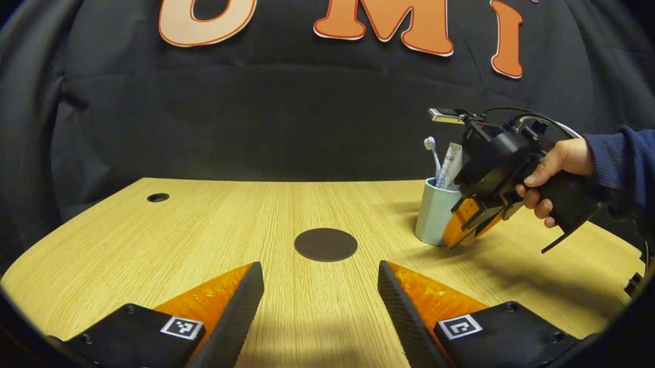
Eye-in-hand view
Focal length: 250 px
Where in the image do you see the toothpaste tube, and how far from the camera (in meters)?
451,163, 0.335 metres
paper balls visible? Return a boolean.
false
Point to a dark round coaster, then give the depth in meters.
325,244, 0.372 metres
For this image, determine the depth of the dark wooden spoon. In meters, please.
not visible
